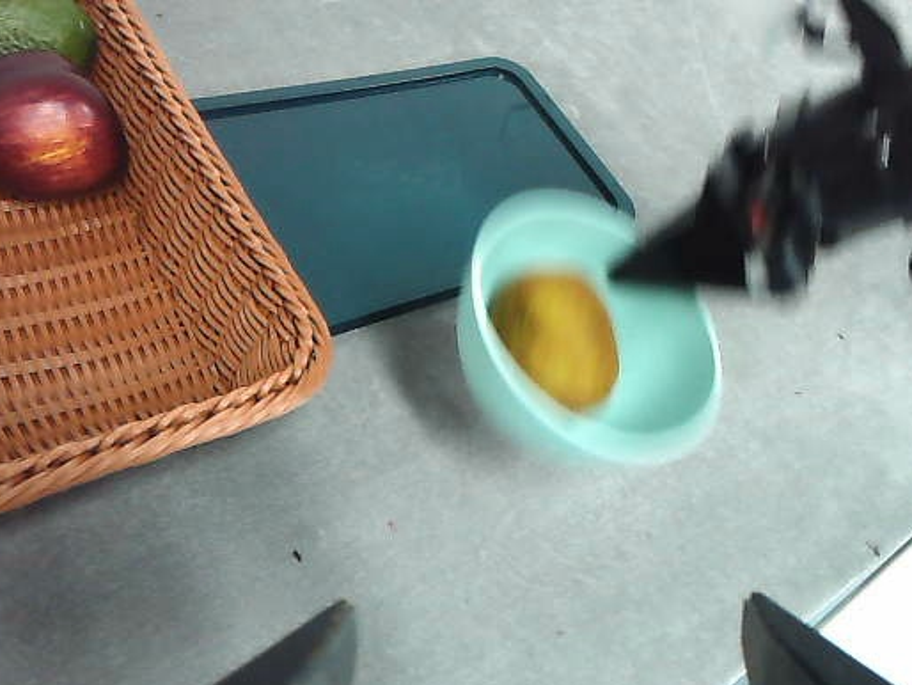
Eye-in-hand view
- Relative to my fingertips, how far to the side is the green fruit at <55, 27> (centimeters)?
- About 22.7 cm left.
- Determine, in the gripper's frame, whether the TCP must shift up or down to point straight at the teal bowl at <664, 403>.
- Go down.
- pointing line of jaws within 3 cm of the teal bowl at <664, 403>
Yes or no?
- no
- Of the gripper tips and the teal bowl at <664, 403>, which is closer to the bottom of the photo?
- The gripper tips are closer to the bottom edge than the teal bowl at <664, 403>.
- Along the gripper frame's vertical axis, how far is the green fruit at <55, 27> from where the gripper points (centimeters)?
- Shift 11.3 cm up.
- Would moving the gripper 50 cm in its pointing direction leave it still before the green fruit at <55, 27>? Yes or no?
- no
